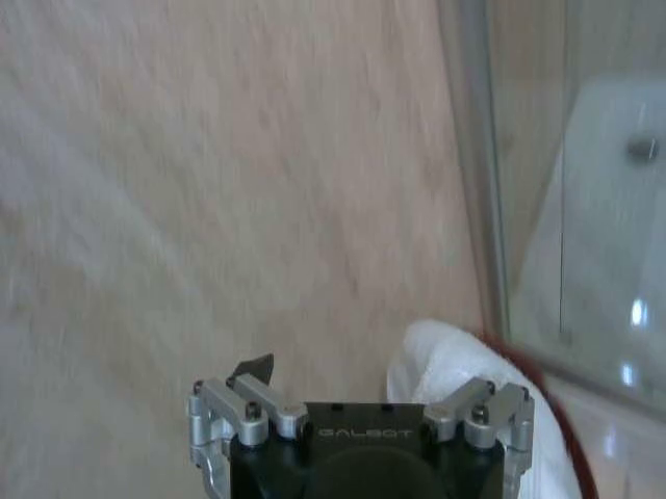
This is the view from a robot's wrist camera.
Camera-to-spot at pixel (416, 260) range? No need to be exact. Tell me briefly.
Close to 418 mm.
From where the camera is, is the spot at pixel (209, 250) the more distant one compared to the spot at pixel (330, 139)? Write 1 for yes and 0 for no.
0
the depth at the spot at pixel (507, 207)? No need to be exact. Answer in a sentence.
Its depth is about 486 mm.
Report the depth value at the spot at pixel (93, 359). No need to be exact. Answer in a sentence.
It's 183 mm away.
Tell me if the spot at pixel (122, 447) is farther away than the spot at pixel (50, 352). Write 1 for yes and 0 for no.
1
